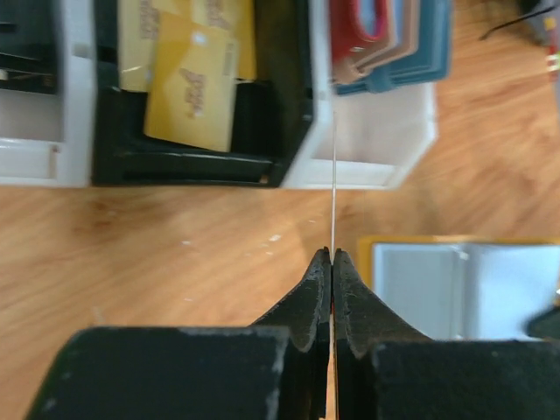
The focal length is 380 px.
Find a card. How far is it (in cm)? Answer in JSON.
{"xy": [192, 89], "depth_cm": 25.5}
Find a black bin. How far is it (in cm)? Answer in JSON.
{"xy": [137, 159], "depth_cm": 20.9}
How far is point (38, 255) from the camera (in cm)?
21.5
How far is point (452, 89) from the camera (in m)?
0.460
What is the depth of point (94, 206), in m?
0.233
